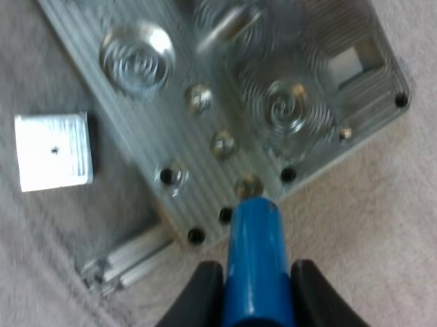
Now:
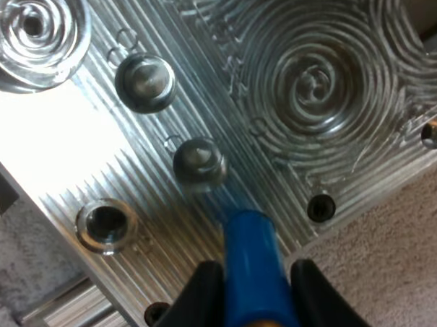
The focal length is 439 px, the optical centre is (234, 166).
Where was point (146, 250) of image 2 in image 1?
[191, 195]
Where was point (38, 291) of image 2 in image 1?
[95, 248]
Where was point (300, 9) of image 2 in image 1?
[276, 67]
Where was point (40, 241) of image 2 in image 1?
[100, 211]
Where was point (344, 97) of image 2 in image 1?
[299, 113]
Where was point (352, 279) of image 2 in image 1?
[302, 247]
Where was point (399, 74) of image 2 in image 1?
[327, 103]
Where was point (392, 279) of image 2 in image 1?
[327, 248]
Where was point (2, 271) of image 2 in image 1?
[72, 232]
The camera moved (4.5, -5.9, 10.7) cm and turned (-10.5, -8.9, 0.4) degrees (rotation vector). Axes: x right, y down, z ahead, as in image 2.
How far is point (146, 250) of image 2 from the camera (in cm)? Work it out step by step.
Match in image 1: (191, 195)
Lens distortion: small
Corrected for the turn = (191, 195) rotated by (10.5, 8.9, -0.4) degrees = (259, 114)
Parallax in y = 114 − 250 = -136 px
Pixels from centre = 114 − 166 = -52 px
Depth = (focal length × move down − pixels from centre × move ahead) ÷ parallax = (439 × (-5.9) − (-52) × 10.7) ÷ (-136) = (-2590.1 − (-556.4)) ÷ (-136) = -2033.7 ÷ (-136) = 15.0 cm
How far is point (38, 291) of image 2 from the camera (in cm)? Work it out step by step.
Match in image 1: (95, 248)
Lens distortion: small
Corrected for the turn = (95, 248) rotated by (10.5, 8.9, -0.4) degrees = (169, 166)
Parallax in x = 169 − 38 = 131 px
Pixels from centre = 169 − 234 = -65 px
Depth = (focal length × move right − pixels from centre × move ahead) ÷ parallax = (439 × 4.5 − (-65) × 10.7) ÷ 131 = (1975.5 − (-695.5)) ÷ 131 = 2671 ÷ 131 = 20.4 cm
